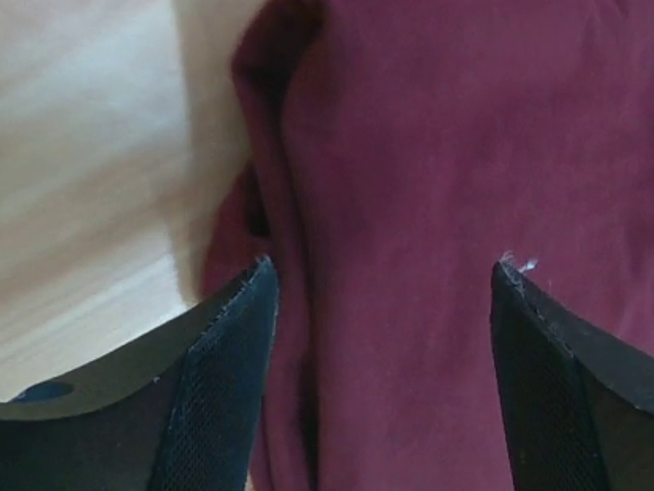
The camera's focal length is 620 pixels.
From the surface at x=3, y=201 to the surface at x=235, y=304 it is 6.0 cm.
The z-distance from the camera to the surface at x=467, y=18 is 17.3 cm.
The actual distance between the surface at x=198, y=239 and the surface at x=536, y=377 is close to 10.0 cm.
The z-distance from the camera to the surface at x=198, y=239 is 17.0 cm.
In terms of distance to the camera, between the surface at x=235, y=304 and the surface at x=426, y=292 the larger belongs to the surface at x=426, y=292.
